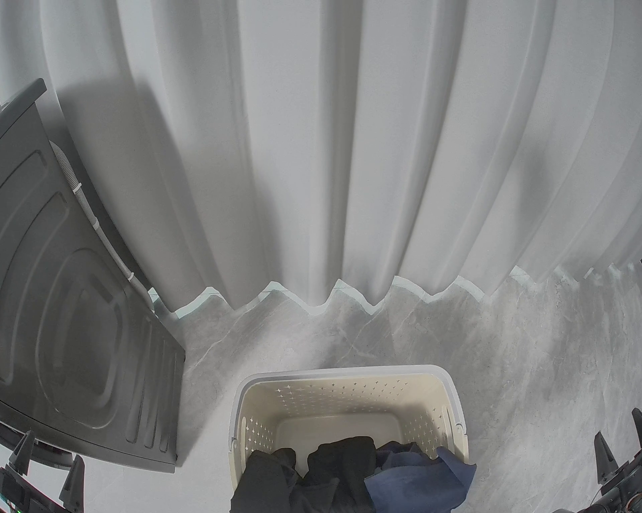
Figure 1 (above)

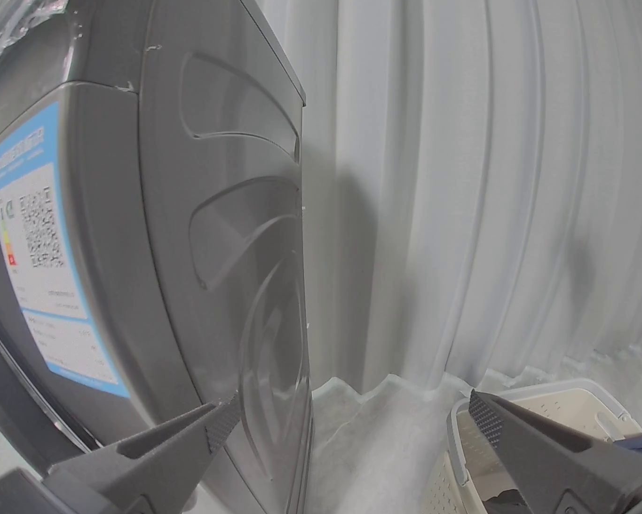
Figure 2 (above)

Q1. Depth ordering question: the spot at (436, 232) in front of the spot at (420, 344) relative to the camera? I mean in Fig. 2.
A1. yes

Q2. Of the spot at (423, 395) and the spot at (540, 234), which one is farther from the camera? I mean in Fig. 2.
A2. the spot at (423, 395)

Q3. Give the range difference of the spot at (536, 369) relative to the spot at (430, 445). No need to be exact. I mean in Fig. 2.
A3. 18 centimetres

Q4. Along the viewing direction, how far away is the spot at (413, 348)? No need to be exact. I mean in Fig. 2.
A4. 73 centimetres

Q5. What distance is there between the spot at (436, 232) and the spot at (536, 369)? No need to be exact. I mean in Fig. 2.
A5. 79 centimetres

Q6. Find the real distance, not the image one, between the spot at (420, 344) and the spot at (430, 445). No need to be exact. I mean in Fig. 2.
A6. 31 centimetres

